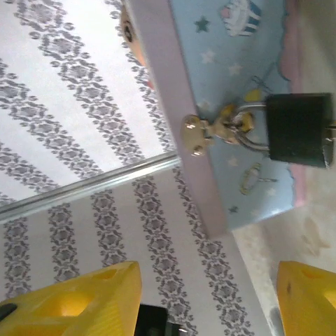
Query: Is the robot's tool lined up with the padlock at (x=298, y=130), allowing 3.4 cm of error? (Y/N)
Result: N
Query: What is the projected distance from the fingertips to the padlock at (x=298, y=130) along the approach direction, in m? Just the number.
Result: 0.043
